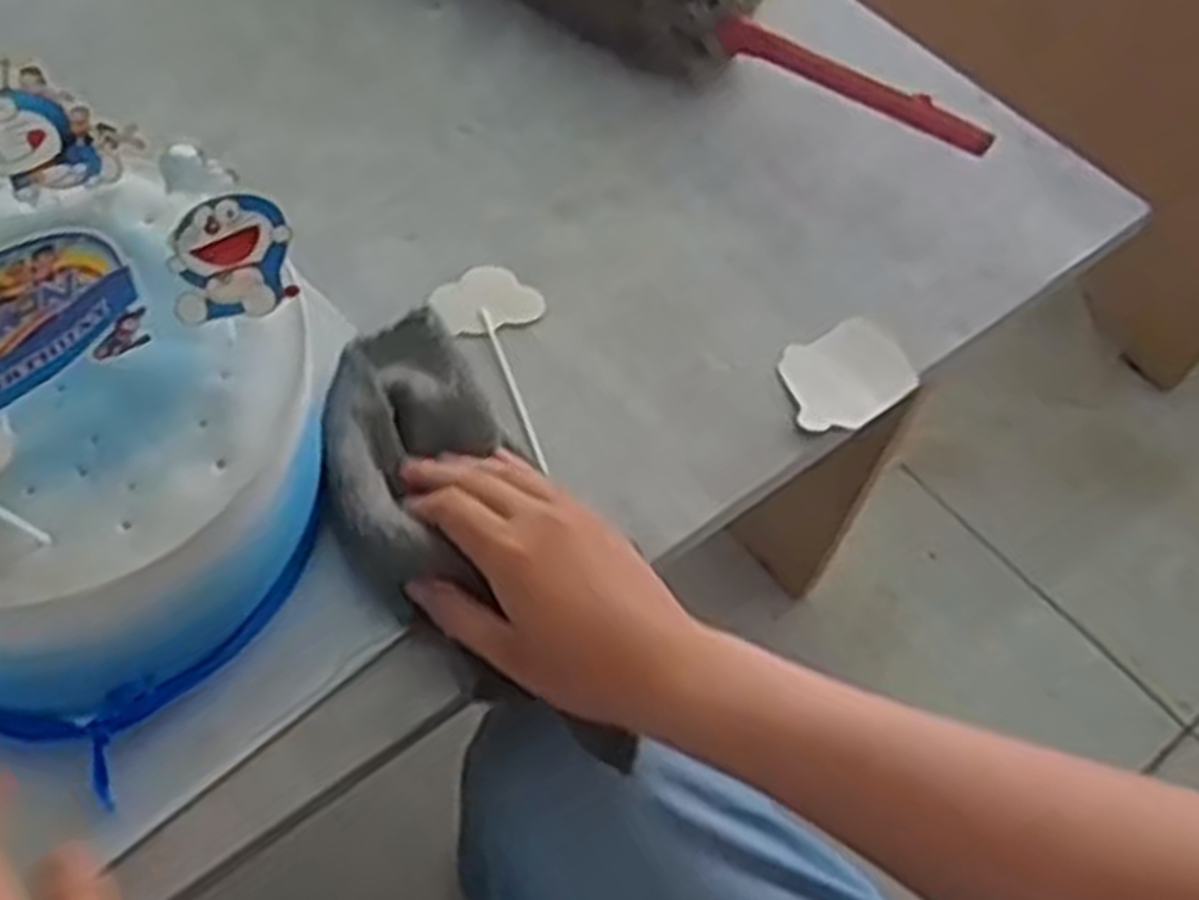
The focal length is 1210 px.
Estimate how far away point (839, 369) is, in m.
0.568
